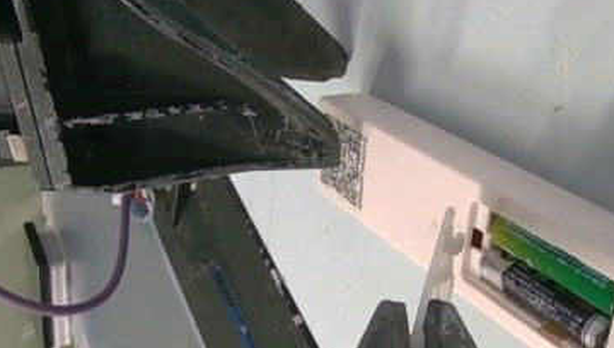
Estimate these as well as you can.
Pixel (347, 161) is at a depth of 24.8cm.
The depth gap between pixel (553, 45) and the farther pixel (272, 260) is 18.2cm.
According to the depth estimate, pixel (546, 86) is 19.0cm from the camera.
